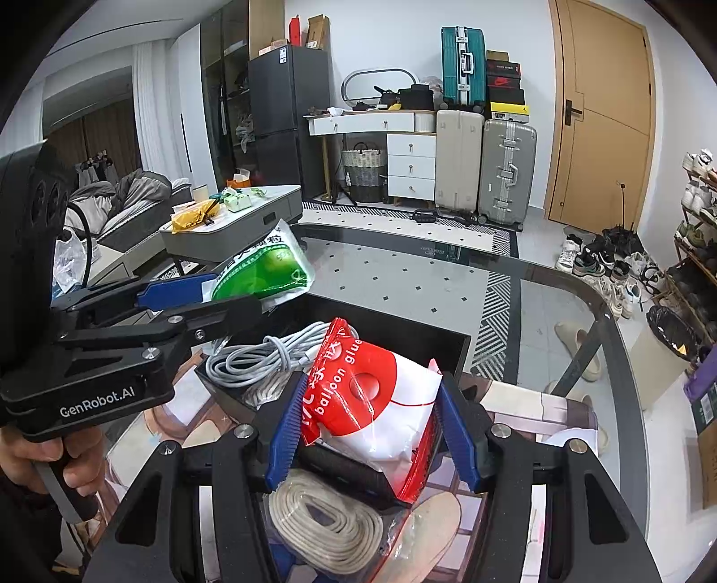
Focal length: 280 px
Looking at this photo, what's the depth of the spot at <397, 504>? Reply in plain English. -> The camera is separated from the spot at <397, 504> by 15.5 cm.
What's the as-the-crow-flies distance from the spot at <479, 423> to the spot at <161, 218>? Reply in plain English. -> The direct distance between the spot at <479, 423> and the spot at <161, 218> works out to 197.9 cm.
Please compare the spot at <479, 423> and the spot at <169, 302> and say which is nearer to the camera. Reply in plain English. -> The spot at <479, 423> and the spot at <169, 302> differ in depth, and the closer of them is the spot at <479, 423>.
